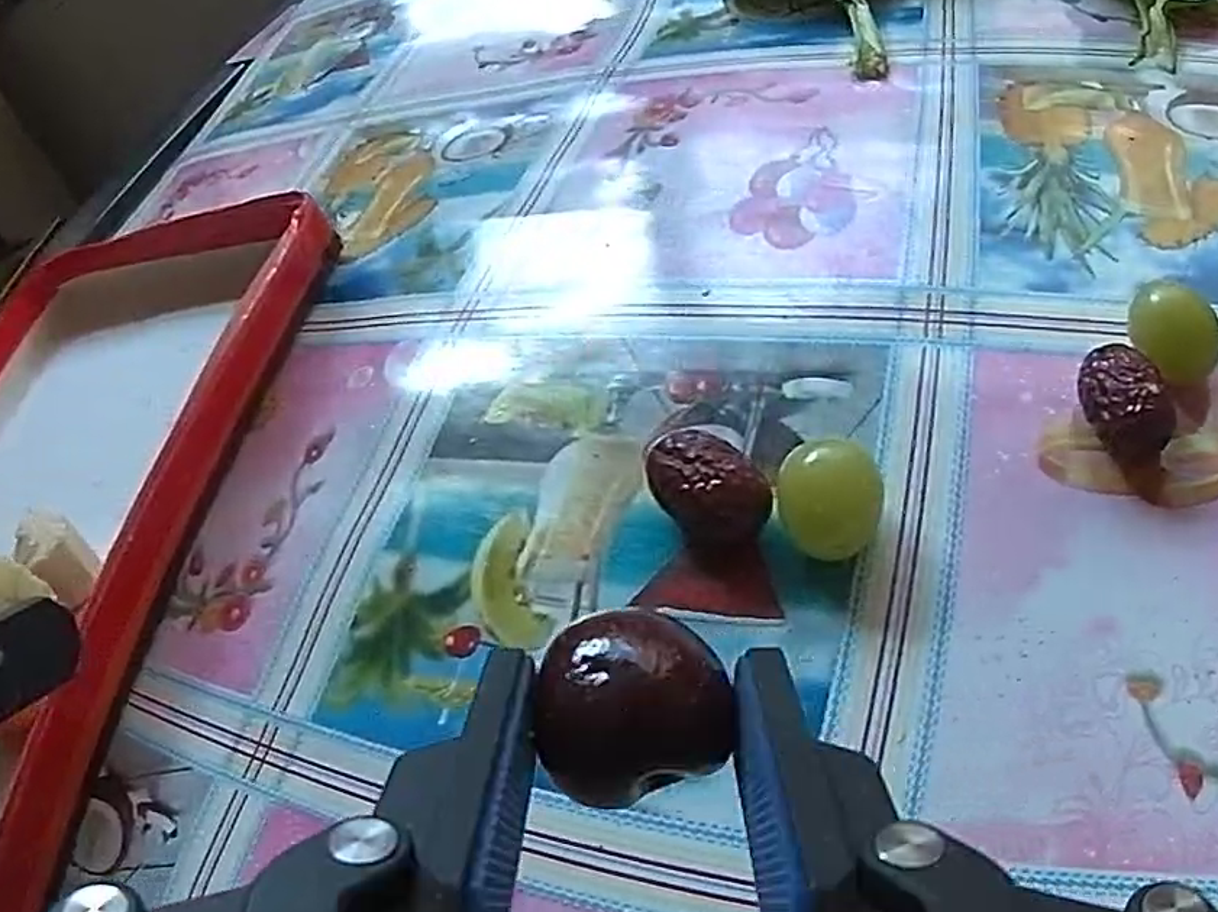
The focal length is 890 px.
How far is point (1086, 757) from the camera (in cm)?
14.9
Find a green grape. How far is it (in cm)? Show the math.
Pixel: (830, 498)
Edges: (829, 437), (829, 562)
Size in pixels = 562 - 437 = 125 px
Physical size: about 2.6 cm
Depth = focal length * physical size / size in pixels = 890 * 2.6 / 125 = 18.5 cm
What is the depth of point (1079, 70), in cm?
27.7
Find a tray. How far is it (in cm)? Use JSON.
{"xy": [175, 455], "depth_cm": 24.3}
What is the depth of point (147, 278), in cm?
36.2
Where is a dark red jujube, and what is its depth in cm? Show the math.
Pixel: (710, 488)
Edges: (666, 432), (751, 540)
Size in pixels = sqrt((751 - 666)^2 + (540 - 432)^2) = 137 px
Physical size: about 3.1 cm
Depth = focal length * physical size / size in pixels = 890 * 3.1 / 137 = 20.1 cm
